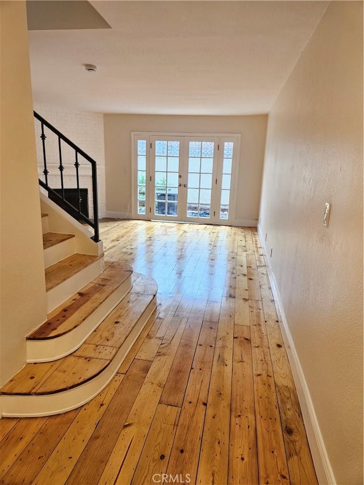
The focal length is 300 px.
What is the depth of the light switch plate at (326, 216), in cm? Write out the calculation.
Edge pixels: (328, 202), (325, 227)
Physical size ~ 12.7 cm
Size in the image = sqrt((328 - 325)**2 + (227 - 202)**2) = 25 px
Depth = focal length * physical size / size in the image = 300 * 12.7 / 25 = 152.4 cm
